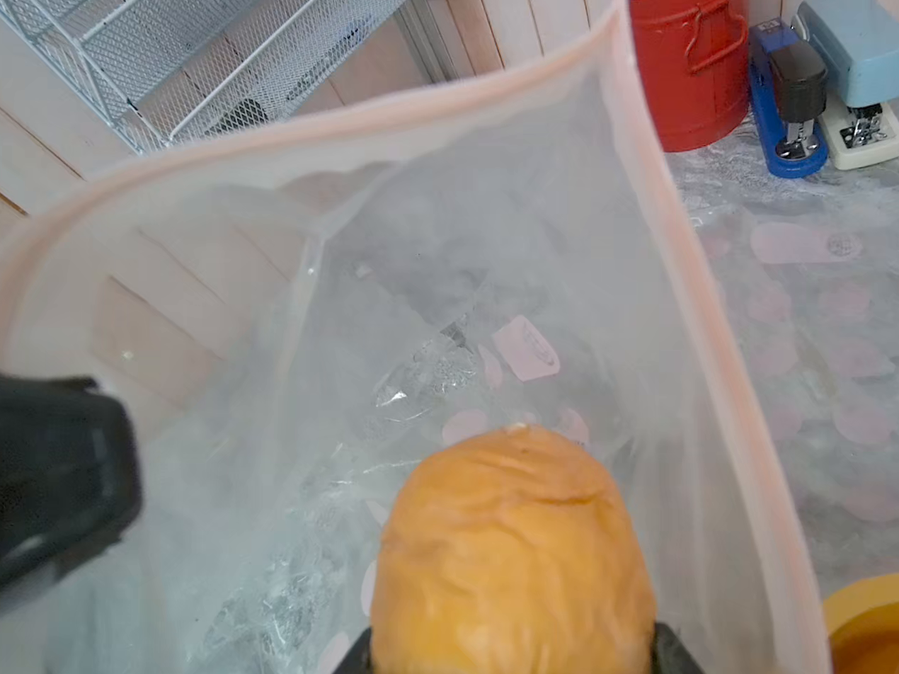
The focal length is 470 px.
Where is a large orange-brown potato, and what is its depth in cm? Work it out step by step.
Position in the image: (514, 597)
Edges: (371, 619), (653, 620)
Apparent span = √((653 − 371)² + (620 − 619)²) = 282 px
True span ≈ 4.8 cm
Depth = focal length × true span / apparent span = 470 × 4.8 / 282 = 8.0 cm
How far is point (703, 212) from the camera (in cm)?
36.1
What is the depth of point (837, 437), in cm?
24.7
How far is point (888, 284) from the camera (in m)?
0.278
